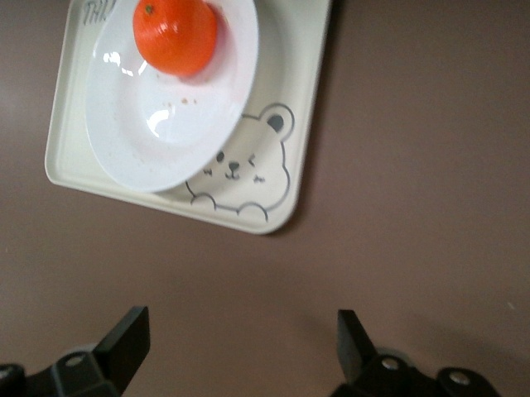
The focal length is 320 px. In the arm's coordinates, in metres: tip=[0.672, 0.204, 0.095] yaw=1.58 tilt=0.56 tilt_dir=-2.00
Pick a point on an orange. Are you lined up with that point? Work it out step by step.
Orange: pixel (175, 31)
Where the gripper would land: (316, 287)
Offset right in the picture ≈ -0.096 m
Offset up in the picture ≈ 0.214 m
Picture right, in the arm's axes = (cos(yaw), sin(yaw)) = (cos(1.58), sin(1.58)) = (-0.009, 1.000)
Picture up, in the arm's axes = (-sin(yaw), cos(yaw)) = (-1.000, -0.009)
Move = offset right · picture right + offset up · picture up = -0.096 · (-0.009, 1.000) + 0.214 · (-1.000, -0.009) = (-0.213, -0.098) m
Target = tip + move = (0.672, 0.204) + (-0.213, -0.098) = (0.459, 0.106) m
Distance to move = √((-0.213)² + (-0.098)²) = 0.234 m
Lined up (within 0.02 m)? 0.234 ≥ 0.02, so no
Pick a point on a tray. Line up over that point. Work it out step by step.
Tray: pixel (251, 198)
Where the gripper would land: (316, 287)
Offset right in the picture ≈ -0.055 m
Offset up in the picture ≈ 0.074 m
Picture right, in the arm's axes = (cos(yaw), sin(yaw)) = (cos(1.58), sin(1.58)) = (-0.009, 1.000)
Picture up, in the arm's axes = (-sin(yaw), cos(yaw)) = (-1.000, -0.009)
Move = offset right · picture right + offset up · picture up = -0.055 · (-0.009, 1.000) + 0.074 · (-1.000, -0.009) = (-0.074, -0.056) m
Target = tip + move = (0.672, 0.204) + (-0.074, -0.056) = (0.598, 0.148) m
Distance to move = √((-0.074)² + (-0.056)²) = 0.093 m
Already lined up (within 0.02 m)? 0.093 ≥ 0.02, so no
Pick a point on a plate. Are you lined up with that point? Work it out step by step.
Plate: pixel (157, 126)
Where the gripper would land: (316, 287)
Offset right in the picture ≈ -0.175 m
Offset up in the picture ≈ 0.161 m
Picture right, in the arm's axes = (cos(yaw), sin(yaw)) = (cos(1.58), sin(1.58)) = (-0.009, 1.000)
Picture up, in the arm's axes = (-sin(yaw), cos(yaw)) = (-1.000, -0.009)
Move = offset right · picture right + offset up · picture up = -0.175 · (-0.009, 1.000) + 0.161 · (-1.000, -0.009) = (-0.159, -0.176) m
Target = tip + move = (0.672, 0.204) + (-0.159, -0.176) = (0.513, 0.028) m
Distance to move = √((-0.159)² + (-0.176)²) = 0.237 m
Lined up (within 0.02 m)? 0.237 ≥ 0.02, so no
